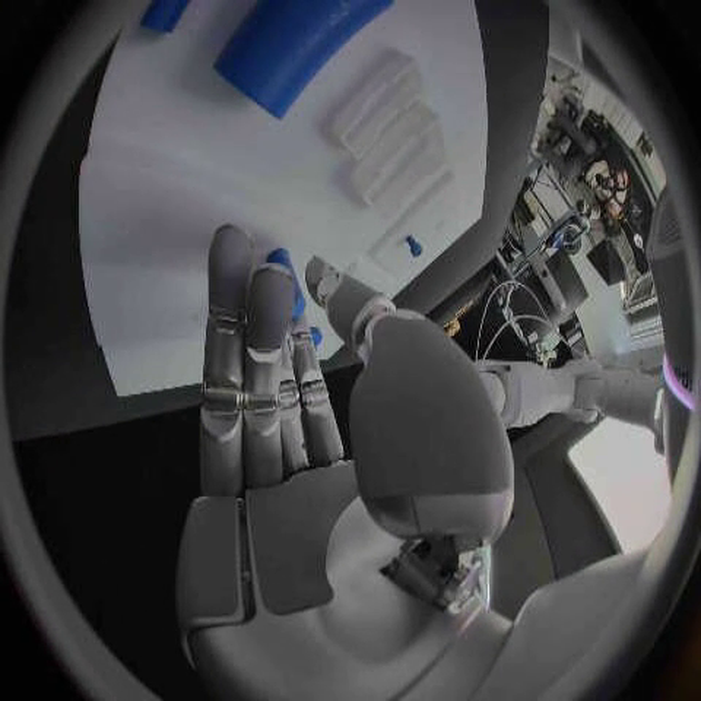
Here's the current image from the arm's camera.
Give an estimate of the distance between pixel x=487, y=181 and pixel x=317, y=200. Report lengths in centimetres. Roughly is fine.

approx. 24 centimeters

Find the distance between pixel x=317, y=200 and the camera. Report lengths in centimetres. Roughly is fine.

approx. 12 centimeters

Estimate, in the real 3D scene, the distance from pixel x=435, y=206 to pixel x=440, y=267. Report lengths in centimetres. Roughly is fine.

approx. 20 centimeters

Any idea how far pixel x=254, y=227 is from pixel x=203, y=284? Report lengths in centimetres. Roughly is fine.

approx. 5 centimeters

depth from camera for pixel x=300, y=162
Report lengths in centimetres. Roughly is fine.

approx. 9 centimeters

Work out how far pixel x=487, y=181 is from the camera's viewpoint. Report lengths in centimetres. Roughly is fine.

approx. 18 centimeters

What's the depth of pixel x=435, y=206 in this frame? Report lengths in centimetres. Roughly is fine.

approx. 18 centimeters

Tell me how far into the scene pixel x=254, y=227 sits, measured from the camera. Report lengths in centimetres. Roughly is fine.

approx. 11 centimeters

